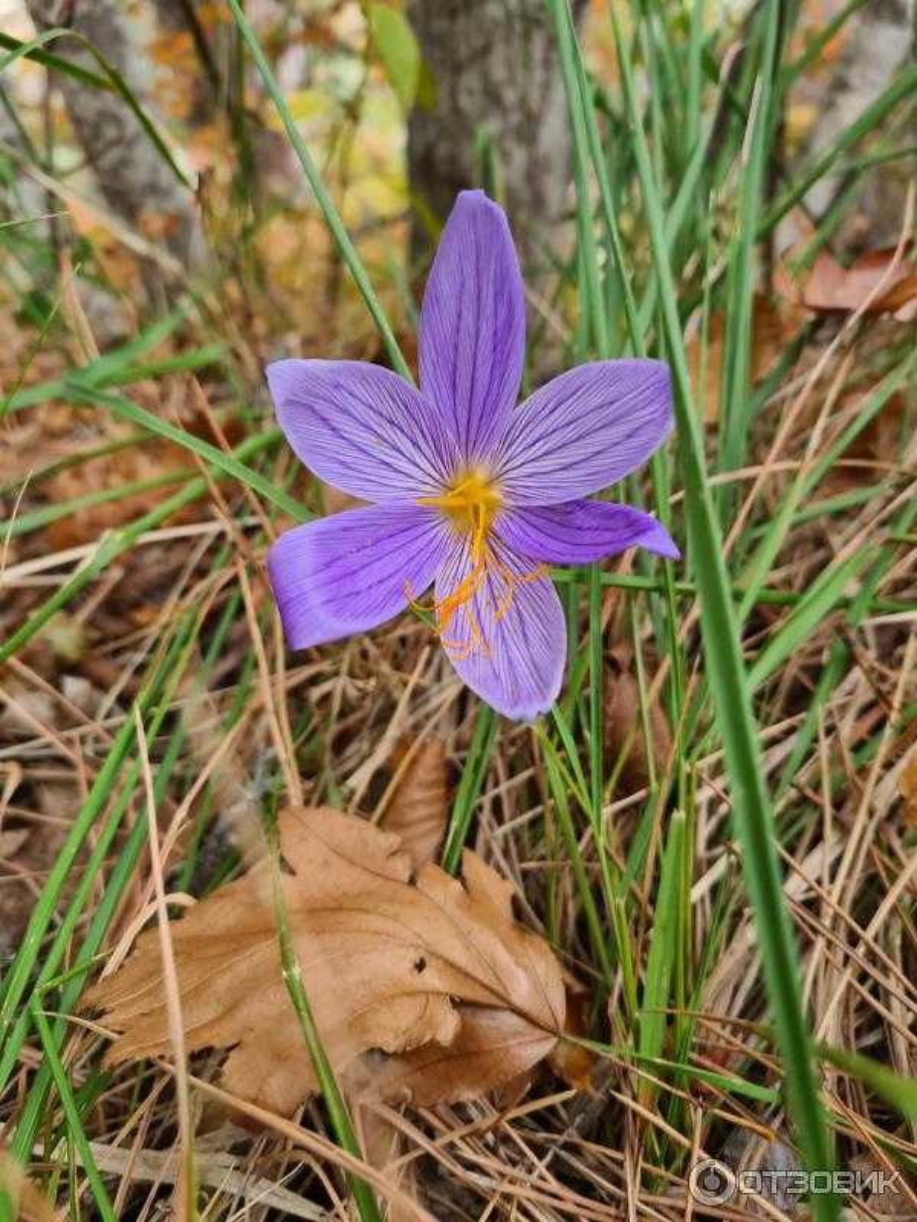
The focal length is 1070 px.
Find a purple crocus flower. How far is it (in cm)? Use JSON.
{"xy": [465, 475], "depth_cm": 16.5}
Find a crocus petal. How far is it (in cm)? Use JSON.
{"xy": [474, 326], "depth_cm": 15.0}
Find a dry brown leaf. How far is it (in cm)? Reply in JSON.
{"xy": [347, 972], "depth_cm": 15.8}
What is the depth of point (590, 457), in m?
0.150
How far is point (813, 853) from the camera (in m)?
0.183
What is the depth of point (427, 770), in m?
0.191
